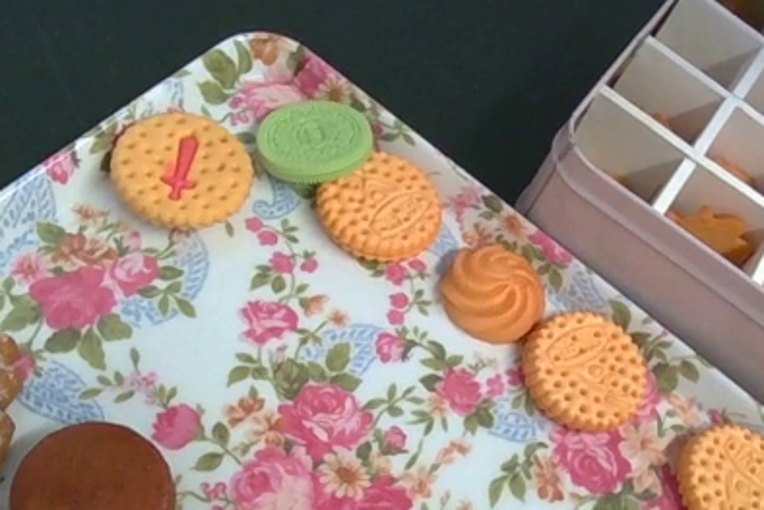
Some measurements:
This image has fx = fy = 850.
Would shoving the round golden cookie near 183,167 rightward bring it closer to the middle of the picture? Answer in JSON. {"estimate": "yes"}
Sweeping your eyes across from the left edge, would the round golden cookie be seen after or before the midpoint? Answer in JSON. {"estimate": "before"}
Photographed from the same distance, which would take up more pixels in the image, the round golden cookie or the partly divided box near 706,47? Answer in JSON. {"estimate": "the partly divided box"}
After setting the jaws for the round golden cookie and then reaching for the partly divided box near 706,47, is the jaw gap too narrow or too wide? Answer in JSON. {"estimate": "too narrow"}
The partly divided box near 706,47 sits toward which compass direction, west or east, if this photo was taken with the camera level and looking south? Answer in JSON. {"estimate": "west"}
